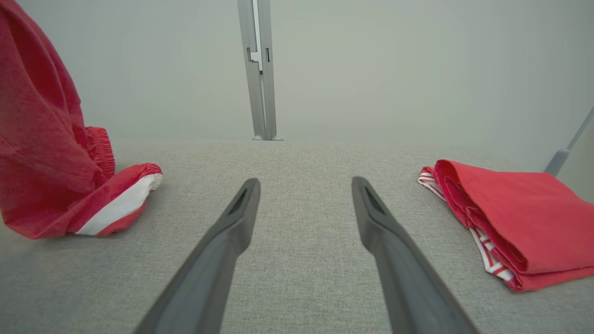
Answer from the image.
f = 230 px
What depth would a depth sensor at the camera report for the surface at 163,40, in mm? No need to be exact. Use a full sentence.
The camera's distance to the surface at 163,40 comes out to 621 mm.
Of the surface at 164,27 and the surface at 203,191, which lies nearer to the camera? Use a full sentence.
The surface at 164,27 and the surface at 203,191 differ in depth, and the closer of them is the surface at 203,191.
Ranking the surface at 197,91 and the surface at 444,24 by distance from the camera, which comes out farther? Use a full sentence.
Depth comparison of the surface at 197,91 and the surface at 444,24: the farther is the surface at 197,91.
